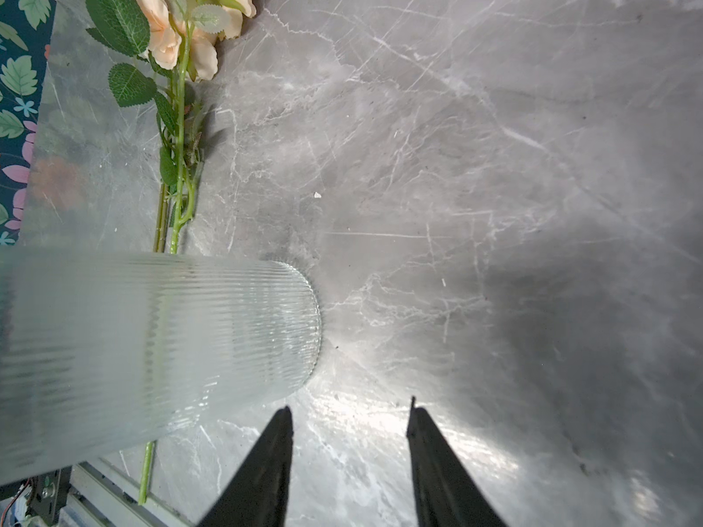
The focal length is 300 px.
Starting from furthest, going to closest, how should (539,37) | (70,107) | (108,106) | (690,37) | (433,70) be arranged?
1. (70,107)
2. (108,106)
3. (433,70)
4. (539,37)
5. (690,37)

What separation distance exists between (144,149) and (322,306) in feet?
0.968

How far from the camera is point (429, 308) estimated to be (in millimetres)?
158

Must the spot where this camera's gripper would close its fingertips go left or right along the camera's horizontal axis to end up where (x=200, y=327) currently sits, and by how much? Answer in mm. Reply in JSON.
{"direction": "left", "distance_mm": 66}

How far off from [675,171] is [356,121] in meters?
0.154

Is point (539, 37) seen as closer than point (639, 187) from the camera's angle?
No

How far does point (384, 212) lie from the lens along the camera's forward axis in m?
0.175

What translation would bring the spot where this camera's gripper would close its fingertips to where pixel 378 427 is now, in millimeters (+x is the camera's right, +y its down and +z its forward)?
(17, 37, 70)

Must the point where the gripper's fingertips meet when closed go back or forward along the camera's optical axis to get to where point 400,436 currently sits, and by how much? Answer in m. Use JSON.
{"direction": "forward", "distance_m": 0.064}

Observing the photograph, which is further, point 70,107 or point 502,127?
point 70,107

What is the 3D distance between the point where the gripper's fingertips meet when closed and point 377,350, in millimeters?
76

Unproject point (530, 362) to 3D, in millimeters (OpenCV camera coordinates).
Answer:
(80, 41, 134)

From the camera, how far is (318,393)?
0.187 meters

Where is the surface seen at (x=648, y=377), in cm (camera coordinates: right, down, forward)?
(11.4, 4.1, 11.6)

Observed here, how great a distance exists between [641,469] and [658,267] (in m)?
0.072

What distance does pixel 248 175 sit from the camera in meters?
0.237

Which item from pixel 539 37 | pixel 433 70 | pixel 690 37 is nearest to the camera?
pixel 690 37

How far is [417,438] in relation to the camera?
3.27 inches

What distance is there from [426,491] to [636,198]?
0.438 feet

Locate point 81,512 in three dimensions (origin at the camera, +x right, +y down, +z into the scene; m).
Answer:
(-0.276, 0.238, 0.305)

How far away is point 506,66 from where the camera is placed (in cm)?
15.0

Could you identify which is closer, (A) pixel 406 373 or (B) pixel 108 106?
(A) pixel 406 373

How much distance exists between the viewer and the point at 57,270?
10.4cm

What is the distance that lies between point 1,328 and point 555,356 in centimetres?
20.0

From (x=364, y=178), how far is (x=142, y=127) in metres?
0.307

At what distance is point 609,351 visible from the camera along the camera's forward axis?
0.122 meters

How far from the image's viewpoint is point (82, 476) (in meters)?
0.314
